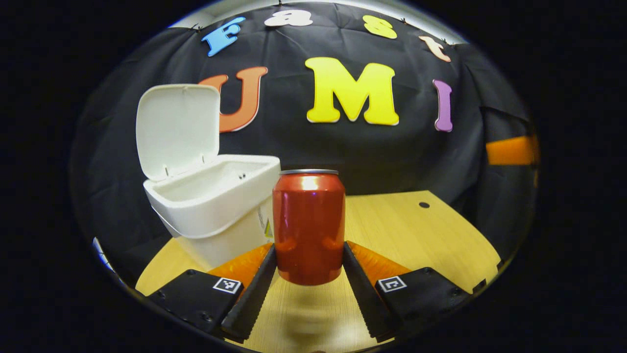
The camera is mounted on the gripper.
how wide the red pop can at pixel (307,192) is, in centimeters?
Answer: 5.3 centimeters
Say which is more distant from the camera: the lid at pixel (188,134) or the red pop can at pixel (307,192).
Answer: The lid
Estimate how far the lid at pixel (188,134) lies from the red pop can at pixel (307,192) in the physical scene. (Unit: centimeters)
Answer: 29.3 centimeters
